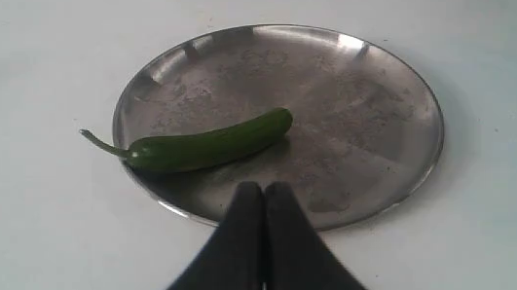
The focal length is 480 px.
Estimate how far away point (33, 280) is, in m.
0.28
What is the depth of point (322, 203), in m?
0.32
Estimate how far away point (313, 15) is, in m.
0.55
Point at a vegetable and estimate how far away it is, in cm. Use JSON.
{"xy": [211, 147], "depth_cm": 33.9}
